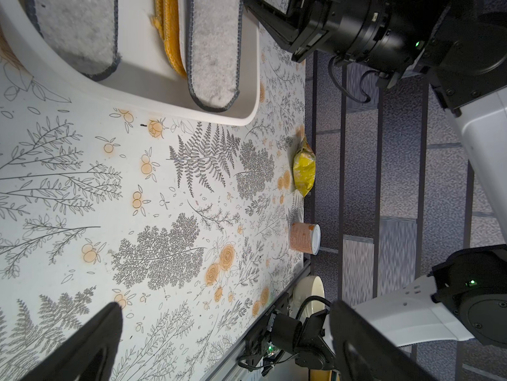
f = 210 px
Along the line the hand is pointing, how far ahead of the fingertips does the grey felt insole near [214, 23] lie? I need it in m.

0.207 m

How much lateral travel brings the tool tip in line with the grey felt insole near [214, 23]? I need it in m.

left by 0.008 m

Tool frame: the grey felt insole near [214, 23]'s up/down offset from the tool axis? I need it in m.

up by 0.132 m

